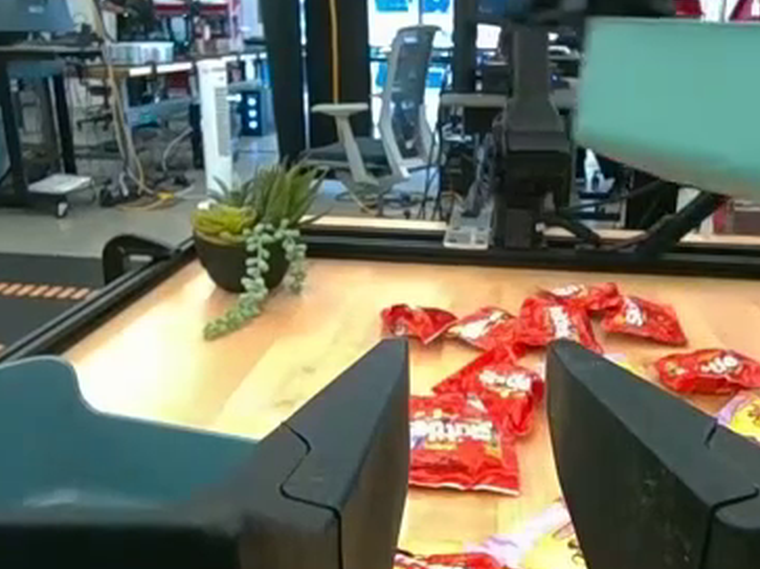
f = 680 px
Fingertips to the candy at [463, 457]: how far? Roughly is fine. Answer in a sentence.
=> The gap between the jaw tips and the candy at [463, 457] is about 30 cm.
